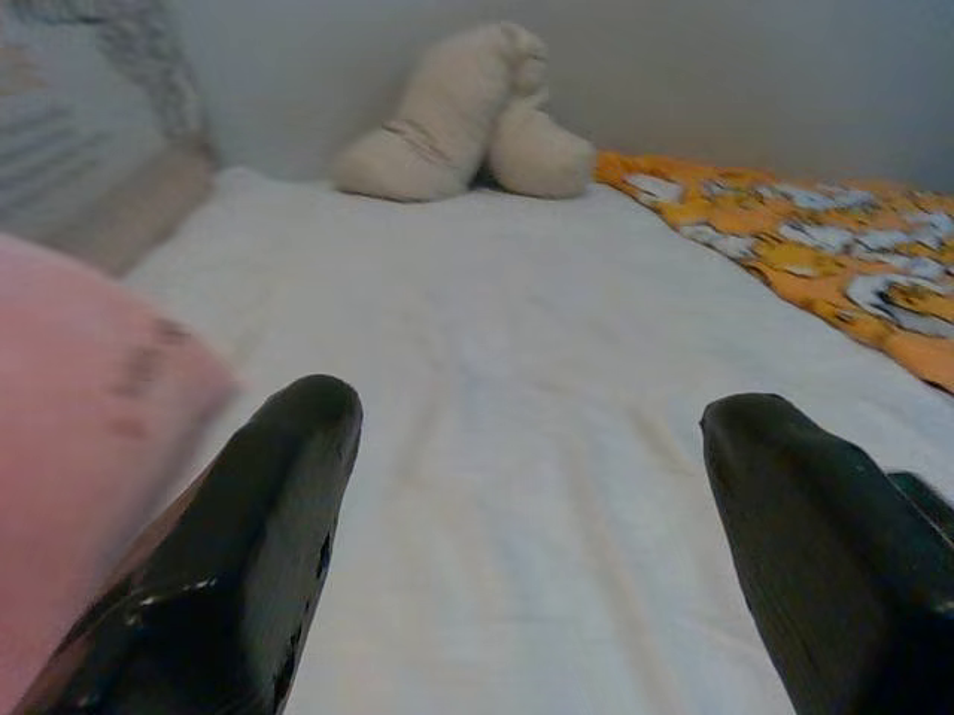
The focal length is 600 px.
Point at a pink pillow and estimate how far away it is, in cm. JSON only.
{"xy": [75, 434], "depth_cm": 27.2}
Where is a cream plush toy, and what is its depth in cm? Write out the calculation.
Location: (455, 119)
Edge pixels: (461, 31), (464, 190)
Apparent span = sqrt((464 - 461)**2 + (190 - 31)**2) = 159 px
Actual span ~ 27.0 cm
Depth = focal length * actual span / apparent span = 600 * 27.0 / 159 = 101.9 cm
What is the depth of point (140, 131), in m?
0.845
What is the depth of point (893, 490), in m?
0.068
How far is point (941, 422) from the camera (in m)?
0.495
